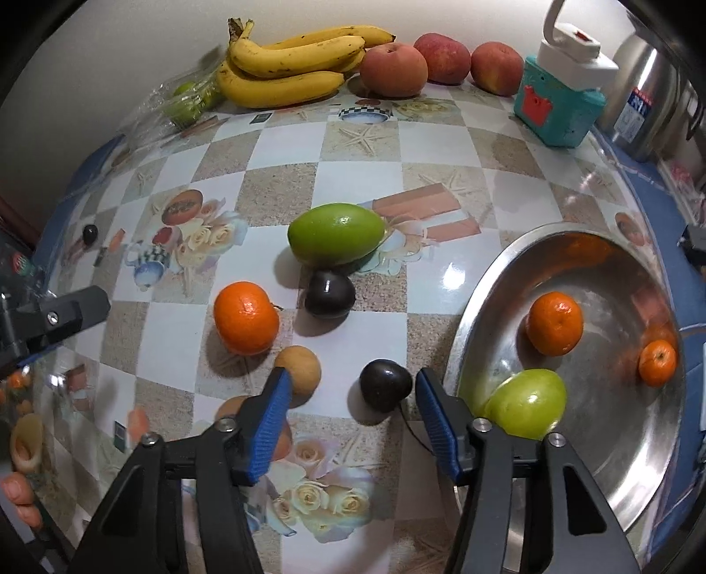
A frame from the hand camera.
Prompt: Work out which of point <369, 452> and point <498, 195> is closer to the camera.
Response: point <369, 452>

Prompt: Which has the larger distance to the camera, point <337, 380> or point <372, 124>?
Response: point <372, 124>

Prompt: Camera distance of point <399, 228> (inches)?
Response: approx. 6.8 inches

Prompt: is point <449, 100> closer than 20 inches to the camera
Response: yes

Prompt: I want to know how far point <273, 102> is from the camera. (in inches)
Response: approx. 9.1 inches

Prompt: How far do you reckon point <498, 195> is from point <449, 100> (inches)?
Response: approx. 5.9 inches

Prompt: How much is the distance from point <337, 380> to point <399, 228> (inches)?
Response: approx. 4.1 inches

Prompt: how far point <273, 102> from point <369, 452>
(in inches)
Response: approx. 13.2 inches

